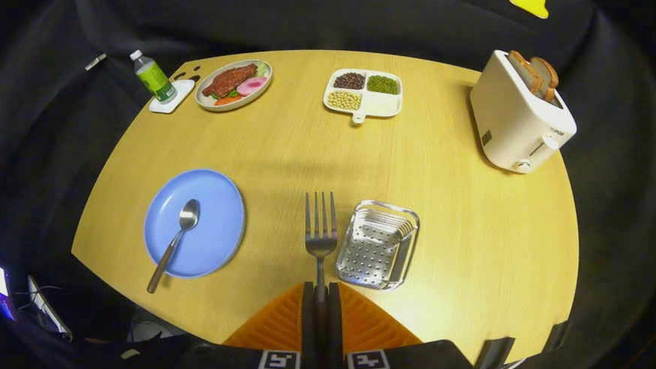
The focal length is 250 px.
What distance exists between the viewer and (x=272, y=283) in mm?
323

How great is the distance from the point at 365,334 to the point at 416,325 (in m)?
0.262

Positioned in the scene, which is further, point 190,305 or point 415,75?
point 415,75

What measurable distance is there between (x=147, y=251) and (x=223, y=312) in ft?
0.592

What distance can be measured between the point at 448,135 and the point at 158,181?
601 mm

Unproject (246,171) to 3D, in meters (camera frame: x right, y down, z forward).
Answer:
(-0.148, -0.029, 0.427)

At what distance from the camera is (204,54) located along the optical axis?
2.341 feet

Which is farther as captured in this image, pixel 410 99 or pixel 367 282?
pixel 410 99

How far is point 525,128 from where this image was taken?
0.261 m

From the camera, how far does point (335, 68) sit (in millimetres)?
569

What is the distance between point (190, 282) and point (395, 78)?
62.4 centimetres

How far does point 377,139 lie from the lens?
1.405 ft

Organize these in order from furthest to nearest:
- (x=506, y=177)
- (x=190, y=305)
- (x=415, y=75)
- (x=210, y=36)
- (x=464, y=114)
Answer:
(x=210, y=36) → (x=415, y=75) → (x=464, y=114) → (x=506, y=177) → (x=190, y=305)

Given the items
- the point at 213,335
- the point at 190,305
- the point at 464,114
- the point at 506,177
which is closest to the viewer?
the point at 213,335

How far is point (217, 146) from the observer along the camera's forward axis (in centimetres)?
46.7

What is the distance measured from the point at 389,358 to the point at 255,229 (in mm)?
337

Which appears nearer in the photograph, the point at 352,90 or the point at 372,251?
the point at 372,251

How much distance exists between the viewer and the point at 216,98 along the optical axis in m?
0.537

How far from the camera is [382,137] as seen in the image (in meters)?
0.430

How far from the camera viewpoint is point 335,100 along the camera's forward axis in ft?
1.562

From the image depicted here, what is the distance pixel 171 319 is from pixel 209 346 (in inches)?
15.12

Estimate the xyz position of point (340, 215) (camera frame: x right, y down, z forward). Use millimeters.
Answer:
(19, 54, 364)

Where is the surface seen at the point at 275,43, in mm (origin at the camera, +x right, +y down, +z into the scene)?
(-167, -529, 665)
